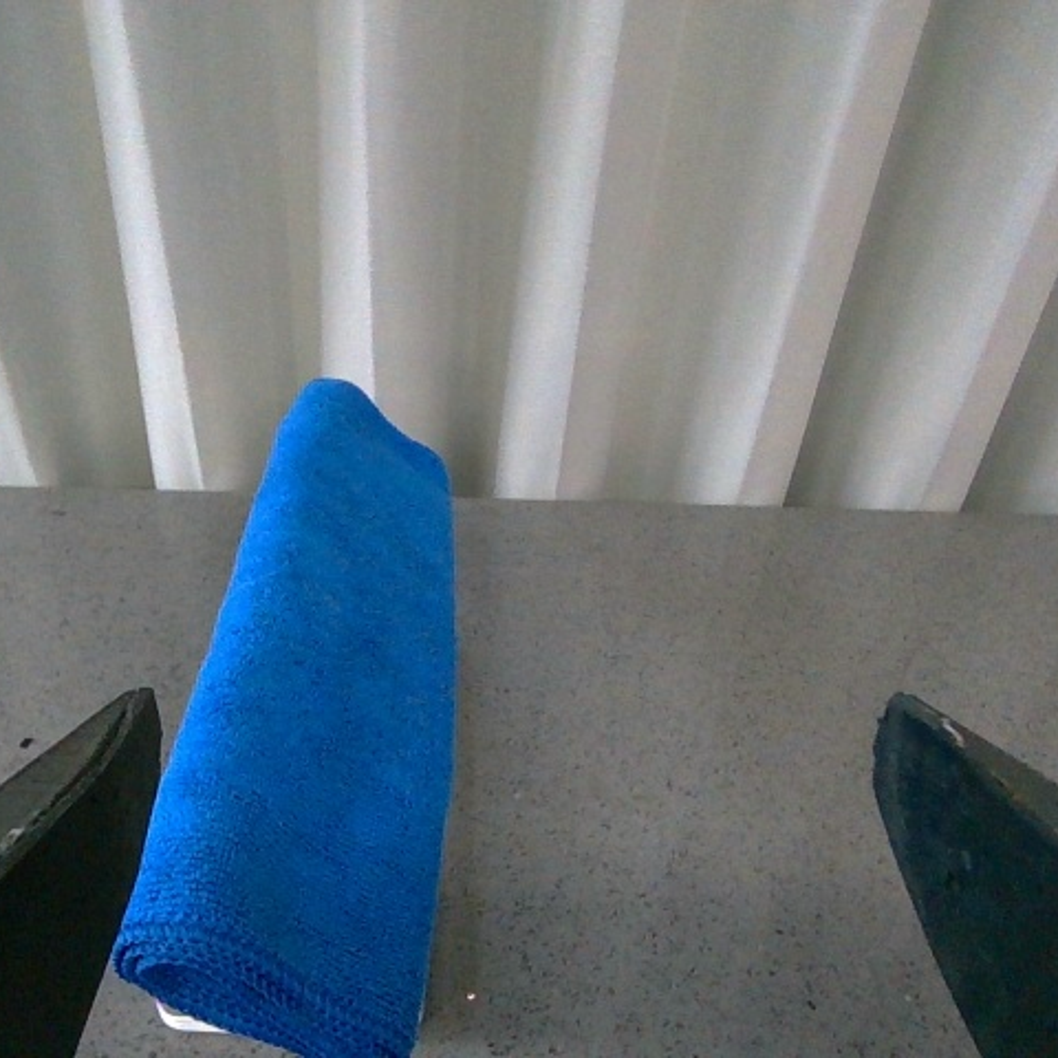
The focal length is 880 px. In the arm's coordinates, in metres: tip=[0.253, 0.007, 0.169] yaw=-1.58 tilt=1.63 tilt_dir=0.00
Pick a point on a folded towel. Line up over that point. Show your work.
Folded towel: pixel (322, 730)
Going straight down, the gripper lands: below the image
Offset right in the image ~ -0.044 m
Offset up in the image ~ 0.174 m
Image right, in the arm's axes = (cos(yaw), sin(yaw)) = (cos(-1.58), sin(-1.58)) = (-0.009, -1.000)
Image up, in the arm's axes = (-sin(yaw), cos(yaw)) = (1.000, -0.009)
Move = offset right * image right + offset up * image up = -0.044 * (-0.009, -1.000) + 0.174 * (1.000, -0.009) = (0.174, 0.042) m
New position = tip + move = (0.253, 0.007) + (0.174, 0.042) = (0.427, 0.049) m
Length of the move = sqrt(0.174**2 + 0.042**2) = 0.179 m
Already lined up (within 0.02 m)? 0.179 >= 0.02, so no
